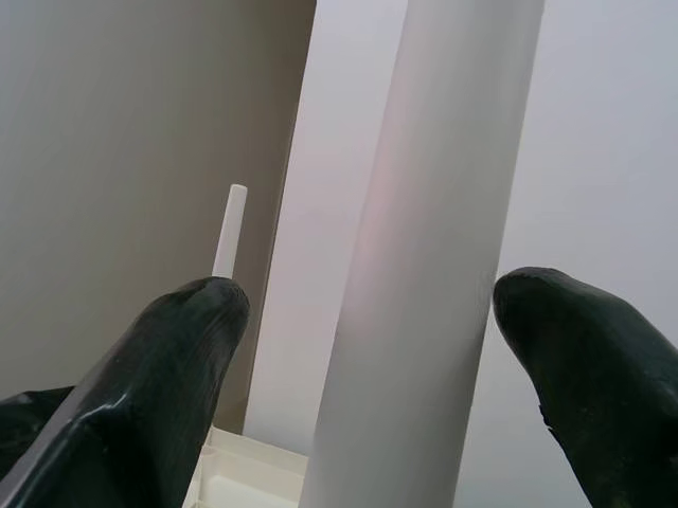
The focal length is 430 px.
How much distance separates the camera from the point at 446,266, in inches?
The depth is 3.5 inches.
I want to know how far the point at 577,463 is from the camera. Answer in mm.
Looks like 70 millimetres.
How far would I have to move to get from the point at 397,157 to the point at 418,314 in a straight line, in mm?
Best guess: 33 millimetres.
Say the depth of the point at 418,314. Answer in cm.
Its depth is about 8.7 centimetres.
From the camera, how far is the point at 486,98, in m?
0.090 metres from the camera.
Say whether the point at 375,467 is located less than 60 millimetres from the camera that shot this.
no
